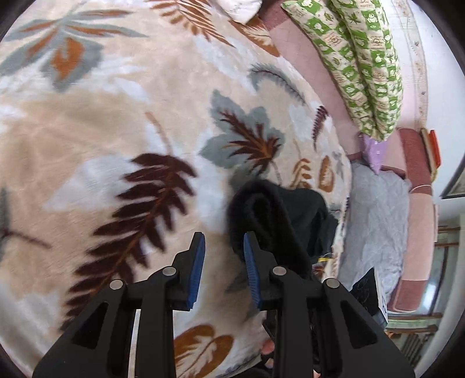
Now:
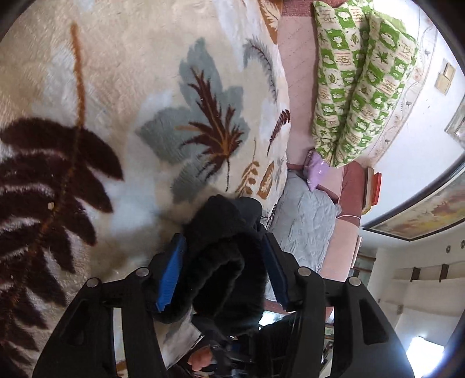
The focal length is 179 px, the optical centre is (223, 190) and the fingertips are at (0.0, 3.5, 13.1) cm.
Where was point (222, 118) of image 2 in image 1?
[254, 133]
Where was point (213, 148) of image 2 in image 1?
[255, 154]
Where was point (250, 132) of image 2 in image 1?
[286, 135]
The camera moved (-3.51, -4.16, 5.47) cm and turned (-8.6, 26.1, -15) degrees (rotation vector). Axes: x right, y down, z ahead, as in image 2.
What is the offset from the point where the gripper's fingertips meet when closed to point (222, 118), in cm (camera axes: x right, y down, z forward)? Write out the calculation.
In image 1: (254, 133)
Lens distortion: too large to triangulate
Depth by eye ≈ 15.5 cm
Right of the camera ≈ -0.1 cm
Down from the camera ≈ -6.6 cm
Offset = (right, down, depth) - fingertips = (-0.1, -6.6, 15.5) - (0.0, 3.5, 13.1) = (-0.1, -10.1, 2.4) cm
Is that point where the fingertips would close? no
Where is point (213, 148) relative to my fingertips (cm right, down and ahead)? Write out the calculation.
In image 1: (255, 154)
Lens distortion: small
Without the rotation = (255, 154) rotated by (8.6, -26.1, 15) degrees = (185, 123)
Parallax in x = 185 - 213 = -28 px
Pixels from centre = 185 - 223 = -38 px
Depth = (focal length · move right - pixels from centre · move ahead) / parallax = (179 · (-3.51) - (-38) · 5.47) / (-28) = (-628.29 - (-207.86)) / (-28) = -420.43 / (-28) = 15.0 cm
Right of the camera = (x - centre x) · depth / focal length = (213 - 223) · 15.0 / 179 = -0.8 cm
Down from the camera = (y - centre y) · depth / focal length = (148 - 190) · 15.0 / 179 = -3.5 cm
Offset = (right, down, depth) - fingertips = (-0.8, -3.5, 15.0) - (0.0, 3.5, 13.1) = (-0.8, -7.0, 1.9) cm
Is that point where the fingertips would close? no
